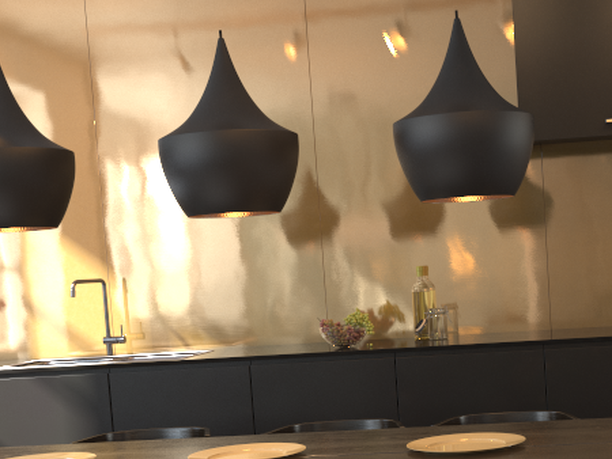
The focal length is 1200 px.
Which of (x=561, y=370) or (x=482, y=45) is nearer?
(x=561, y=370)

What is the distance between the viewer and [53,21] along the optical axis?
6142 mm

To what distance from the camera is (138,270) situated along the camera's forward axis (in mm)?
6032

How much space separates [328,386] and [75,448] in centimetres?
129

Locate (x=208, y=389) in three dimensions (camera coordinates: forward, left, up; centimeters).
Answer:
(522, 42, -69)

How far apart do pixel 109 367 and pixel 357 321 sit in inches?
42.9

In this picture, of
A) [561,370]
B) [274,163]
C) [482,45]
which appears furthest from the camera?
[482,45]

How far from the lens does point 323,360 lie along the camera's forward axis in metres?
5.13

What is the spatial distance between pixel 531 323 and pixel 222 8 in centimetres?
210

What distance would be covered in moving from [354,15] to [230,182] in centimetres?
254

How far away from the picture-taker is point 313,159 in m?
5.86

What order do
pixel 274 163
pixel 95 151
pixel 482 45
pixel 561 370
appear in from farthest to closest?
pixel 95 151 → pixel 482 45 → pixel 561 370 → pixel 274 163

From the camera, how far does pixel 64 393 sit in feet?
17.6

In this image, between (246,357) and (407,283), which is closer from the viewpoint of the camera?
(246,357)

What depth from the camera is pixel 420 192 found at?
3.46m

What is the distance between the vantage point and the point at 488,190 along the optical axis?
133 inches

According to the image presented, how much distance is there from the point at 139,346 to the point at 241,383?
39.3 inches

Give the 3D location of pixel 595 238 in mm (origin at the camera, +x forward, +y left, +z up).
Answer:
(5565, -1351, -35)

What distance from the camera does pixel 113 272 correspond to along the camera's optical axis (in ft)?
19.9

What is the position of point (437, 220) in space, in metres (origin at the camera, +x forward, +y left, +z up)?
(5.72, -0.62, 0.04)

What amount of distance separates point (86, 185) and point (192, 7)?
100 centimetres

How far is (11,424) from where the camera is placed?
17.7 feet

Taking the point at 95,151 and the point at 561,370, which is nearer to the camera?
the point at 561,370
